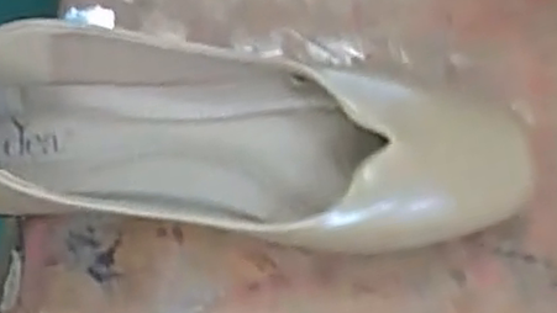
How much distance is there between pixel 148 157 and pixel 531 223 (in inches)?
6.64

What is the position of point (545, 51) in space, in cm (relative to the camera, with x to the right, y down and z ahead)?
(12.6, -5.0, 40.0)

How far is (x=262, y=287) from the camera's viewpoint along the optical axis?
13.77 inches

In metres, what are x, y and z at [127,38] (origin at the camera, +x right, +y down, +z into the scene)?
(-0.064, -0.050, 0.346)

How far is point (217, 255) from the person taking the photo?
353 mm

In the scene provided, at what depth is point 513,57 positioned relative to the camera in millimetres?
398

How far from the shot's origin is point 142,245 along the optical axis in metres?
0.353

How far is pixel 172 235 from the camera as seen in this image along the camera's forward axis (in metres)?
0.355

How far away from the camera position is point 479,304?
35.0 centimetres

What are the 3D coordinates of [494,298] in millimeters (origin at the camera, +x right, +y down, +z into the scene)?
(90, 59, 351)

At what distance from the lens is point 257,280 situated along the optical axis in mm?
350

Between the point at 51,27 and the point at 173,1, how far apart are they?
0.271 feet

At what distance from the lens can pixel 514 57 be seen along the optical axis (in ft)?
1.307

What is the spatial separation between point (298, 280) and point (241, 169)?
0.054 m

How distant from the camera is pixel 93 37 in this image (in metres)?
0.343

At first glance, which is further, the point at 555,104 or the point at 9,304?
the point at 555,104

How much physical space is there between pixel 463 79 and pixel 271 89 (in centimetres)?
9.2

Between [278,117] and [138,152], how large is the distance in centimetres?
6.4

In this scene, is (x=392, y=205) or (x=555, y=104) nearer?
(x=392, y=205)

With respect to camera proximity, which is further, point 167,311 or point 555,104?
point 555,104

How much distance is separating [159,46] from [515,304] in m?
0.185
